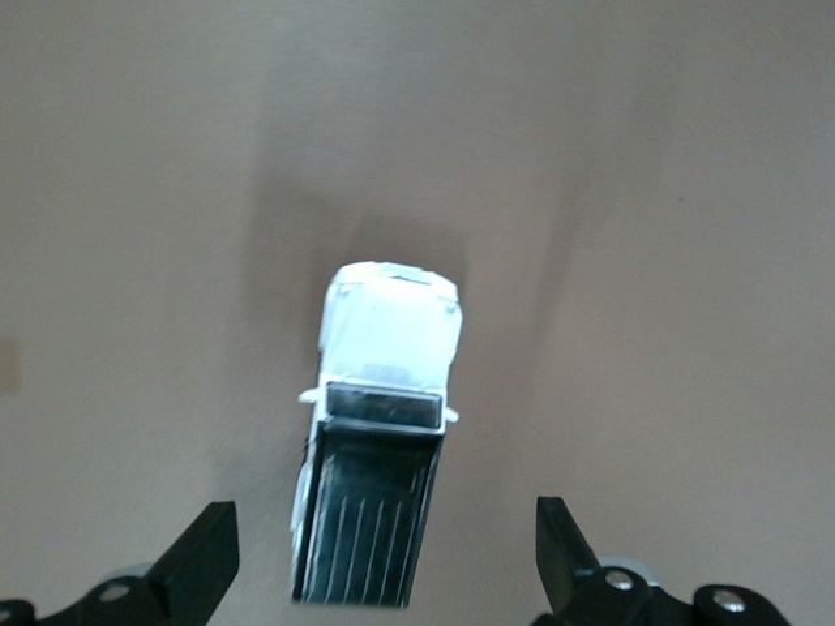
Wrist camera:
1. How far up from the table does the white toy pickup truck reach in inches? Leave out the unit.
2.1
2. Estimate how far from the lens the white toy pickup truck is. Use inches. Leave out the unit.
6.8
